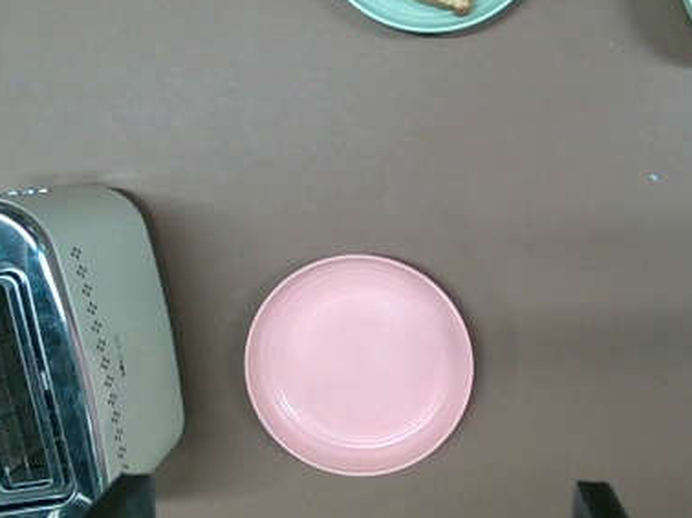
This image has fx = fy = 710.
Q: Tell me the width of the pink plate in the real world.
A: About 20.2 centimeters.
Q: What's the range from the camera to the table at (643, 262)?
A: About 62.2 centimeters.
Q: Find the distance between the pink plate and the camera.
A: About 63.7 centimeters.
